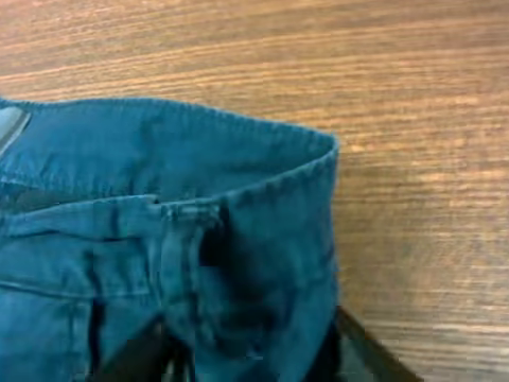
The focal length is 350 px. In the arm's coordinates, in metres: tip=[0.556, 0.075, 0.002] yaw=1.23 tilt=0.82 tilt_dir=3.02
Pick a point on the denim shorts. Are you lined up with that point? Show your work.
Denim shorts: pixel (143, 213)
Where the gripper would land if lowered vertically: (261, 316)
Error right in the image ≈ -0.044 m
Error up in the image ≈ 0.034 m
Image right, in the arm's axes = (cos(yaw), sin(yaw)) = (cos(1.23), sin(1.23)) = (0.334, 0.942)
Image up, in the arm's axes = (-sin(yaw), cos(yaw)) = (-0.942, 0.334)
Move = error right · image right + error up · image up = -0.044 · (0.334, 0.942) + 0.034 · (-0.942, 0.334) = (-0.047, -0.030) m
Target = tip + move = (0.556, 0.075) + (-0.047, -0.030) = (0.509, 0.045) m
Length of the move = √((-0.047)² + (-0.030)²) = 0.056 m
Lined up (within 0.02 m)? 0.056 ≥ 0.02, so no
